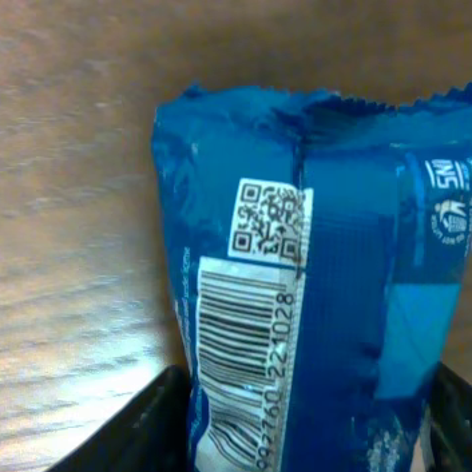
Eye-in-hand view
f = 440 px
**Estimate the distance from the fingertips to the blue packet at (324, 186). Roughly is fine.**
The blue packet at (324, 186) is 5 cm away.

